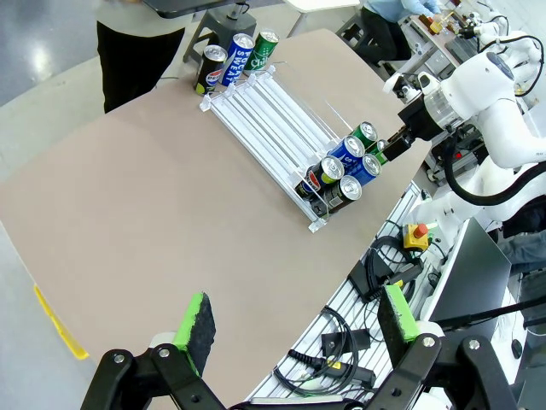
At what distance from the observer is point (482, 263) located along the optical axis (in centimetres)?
101.3

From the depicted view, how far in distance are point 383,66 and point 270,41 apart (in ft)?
9.029

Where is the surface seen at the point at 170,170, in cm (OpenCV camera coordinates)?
(-20.0, -7.4, 57.6)

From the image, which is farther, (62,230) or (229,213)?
(229,213)

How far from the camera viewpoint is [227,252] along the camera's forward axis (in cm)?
56.7

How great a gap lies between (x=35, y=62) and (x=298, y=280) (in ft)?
6.677

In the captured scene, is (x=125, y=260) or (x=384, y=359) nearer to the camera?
(x=125, y=260)

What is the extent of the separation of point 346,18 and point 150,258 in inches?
143.02

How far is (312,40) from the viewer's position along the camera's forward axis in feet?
3.102

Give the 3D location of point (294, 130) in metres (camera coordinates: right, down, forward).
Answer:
(0.054, -0.192, 0.739)

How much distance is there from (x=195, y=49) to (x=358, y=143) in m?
1.691

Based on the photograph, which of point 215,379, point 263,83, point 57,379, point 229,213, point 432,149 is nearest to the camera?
point 215,379

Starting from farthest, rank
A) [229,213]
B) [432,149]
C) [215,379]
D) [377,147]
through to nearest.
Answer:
[432,149]
[377,147]
[229,213]
[215,379]

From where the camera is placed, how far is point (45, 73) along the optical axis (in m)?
1.389

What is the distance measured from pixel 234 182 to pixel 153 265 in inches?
9.16

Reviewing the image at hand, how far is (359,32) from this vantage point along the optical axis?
104.88 inches

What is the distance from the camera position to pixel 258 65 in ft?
2.368

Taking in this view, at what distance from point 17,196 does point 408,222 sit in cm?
111.9

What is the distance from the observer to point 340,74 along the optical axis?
36.70 inches

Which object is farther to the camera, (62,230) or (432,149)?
(432,149)

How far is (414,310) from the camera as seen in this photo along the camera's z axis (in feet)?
2.920

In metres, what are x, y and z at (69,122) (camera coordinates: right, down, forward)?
(-1.100, -0.466, 1.374)

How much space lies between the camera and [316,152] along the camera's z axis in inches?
29.14
